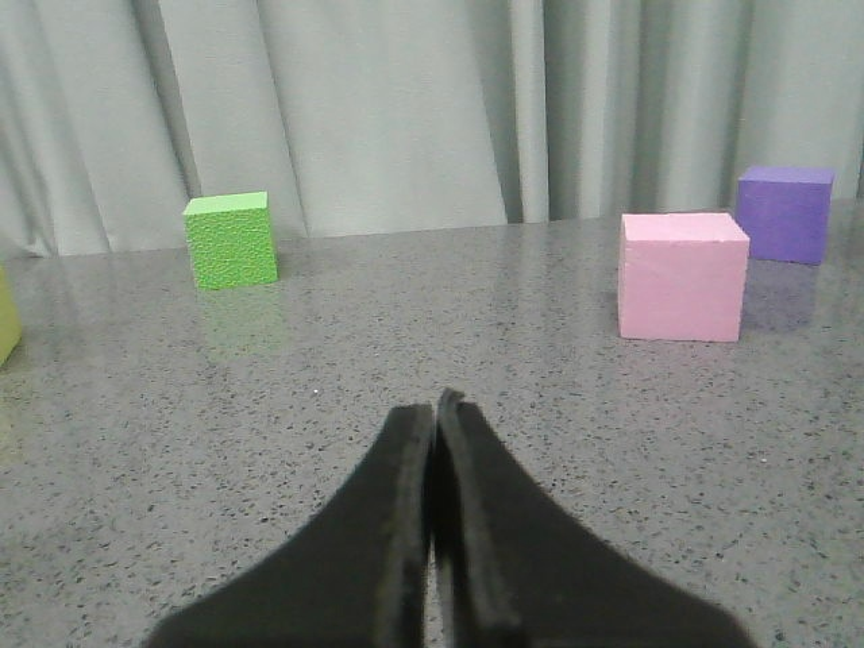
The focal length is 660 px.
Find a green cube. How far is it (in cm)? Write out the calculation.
Location: (231, 239)
Opposite edges: (224, 195), (236, 286)
Span in pixels = sqrt((236 - 224)^2 + (286 - 195)^2) = 92 px
True span ≈ 7.4 cm
Depth = focal length * true span / span in pixels = 660 * 7.4 / 92 = 53.1 cm
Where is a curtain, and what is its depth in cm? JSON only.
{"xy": [405, 108], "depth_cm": 61.0}
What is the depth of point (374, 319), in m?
0.433
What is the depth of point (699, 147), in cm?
63.4
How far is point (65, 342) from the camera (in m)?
0.429
